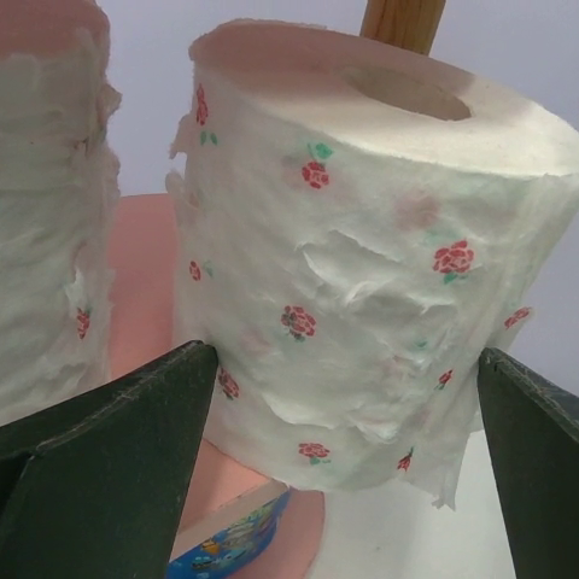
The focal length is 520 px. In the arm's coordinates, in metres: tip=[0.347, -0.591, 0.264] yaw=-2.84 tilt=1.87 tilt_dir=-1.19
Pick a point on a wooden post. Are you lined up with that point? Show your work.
Wooden post: at (408, 29)
Going straight down, the gripper lands at: (343, 355)
Offset right in the picture ≈ 0.003 m
Offset up in the picture ≈ 0.110 m
Picture right, in the arm's axes = (cos(yaw), sin(yaw)) = (cos(-2.84), sin(-2.84)) = (-0.955, -0.297)
Picture up, in the arm's axes = (-sin(yaw), cos(yaw)) = (0.297, -0.955)
Move = offset right * picture right + offset up * picture up = 0.003 * (-0.955, -0.297) + 0.110 * (0.297, -0.955) = (0.030, -0.106) m
New position = tip + move = (0.347, -0.591) + (0.030, -0.106) = (0.377, -0.697) m
Length of the move = sqrt(0.030^2 + (-0.106)^2) = 0.110 m
Lined up (within 0.02 m)? 0.110 >= 0.02, so no
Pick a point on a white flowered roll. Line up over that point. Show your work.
White flowered roll: at (380, 193)
Going straight down, the gripper lands at: (343, 355)
Offset right in the picture ≈ -0.006 m (measured parallel to the ground, though from here the point appears right of the landing spot)
Offset up in the picture ≈ -0.019 m (measured parallel to the ground, though from here the point appears above the landing spot)
Picture right, in the arm's axes = (cos(yaw), sin(yaw)) = (cos(-2.84), sin(-2.84)) = (-0.955, -0.297)
Picture up, in the arm's axes = (-sin(yaw), cos(yaw)) = (0.297, -0.955)
Move = offset right * picture right + offset up * picture up = -0.006 * (-0.955, -0.297) + (-0.019) * (0.297, -0.955) = (0.000, 0.020) m
New position = tip + move = (0.347, -0.591) + (0.000, 0.020) = (0.347, -0.571) m
Length of the move = sqrt(0.000^2 + 0.020^2) = 0.02000 m
Lined up to begin with (within 0.02 m)? 0.02000 >= 0.02, so no
